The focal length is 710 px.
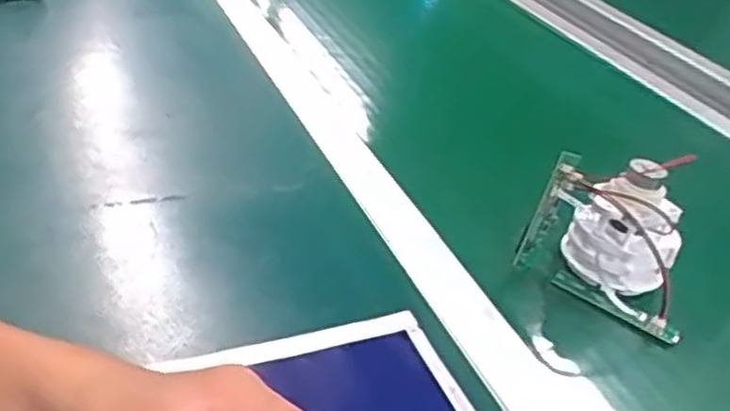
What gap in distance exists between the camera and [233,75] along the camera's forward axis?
727mm

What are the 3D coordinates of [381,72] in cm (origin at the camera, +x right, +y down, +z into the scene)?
(4.5, -36.7, 195.8)

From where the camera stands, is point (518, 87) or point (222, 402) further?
point (518, 87)

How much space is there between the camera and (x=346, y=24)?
2316 millimetres

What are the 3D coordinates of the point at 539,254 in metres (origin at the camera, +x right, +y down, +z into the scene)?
(0.119, 0.034, 0.486)

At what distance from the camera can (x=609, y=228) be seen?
0.448m

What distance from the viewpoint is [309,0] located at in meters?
2.597

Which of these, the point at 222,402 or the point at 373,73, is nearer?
the point at 222,402

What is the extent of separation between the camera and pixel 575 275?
46.9 centimetres

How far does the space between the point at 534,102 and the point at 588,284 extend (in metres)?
0.768

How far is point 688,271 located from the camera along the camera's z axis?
0.470 meters

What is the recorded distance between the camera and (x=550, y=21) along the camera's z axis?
0.952 metres

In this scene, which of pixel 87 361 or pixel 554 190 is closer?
pixel 87 361

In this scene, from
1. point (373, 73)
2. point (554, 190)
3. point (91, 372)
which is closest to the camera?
point (91, 372)

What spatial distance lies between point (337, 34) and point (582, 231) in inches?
81.23

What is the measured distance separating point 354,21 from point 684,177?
1.896m

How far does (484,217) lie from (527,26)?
27.50 inches

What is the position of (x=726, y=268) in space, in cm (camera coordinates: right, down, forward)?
(26.3, 4.6, 51.8)

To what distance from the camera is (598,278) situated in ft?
1.499

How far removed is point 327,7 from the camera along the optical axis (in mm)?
2435

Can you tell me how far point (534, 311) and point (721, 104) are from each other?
376 millimetres

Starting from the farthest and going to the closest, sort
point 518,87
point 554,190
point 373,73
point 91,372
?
point 373,73 > point 518,87 > point 554,190 > point 91,372

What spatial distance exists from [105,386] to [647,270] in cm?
33.1
